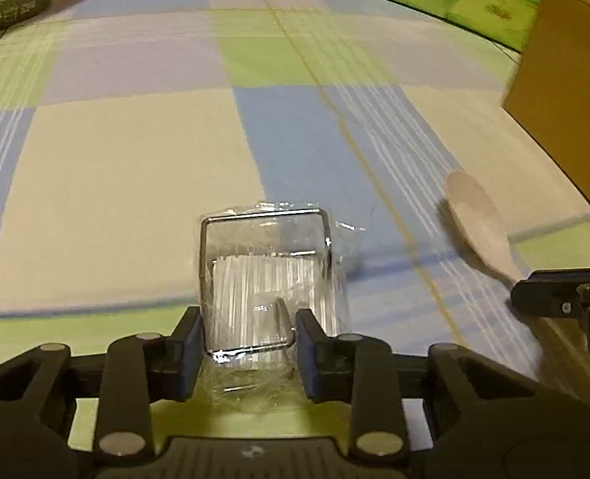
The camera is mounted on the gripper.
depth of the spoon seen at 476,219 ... 0.23 m.
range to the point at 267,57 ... 0.34 m.
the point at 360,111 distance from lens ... 0.30 m.
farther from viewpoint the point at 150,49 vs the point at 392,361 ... The point at 150,49.
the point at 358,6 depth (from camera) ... 0.47 m.
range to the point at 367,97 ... 0.32 m.
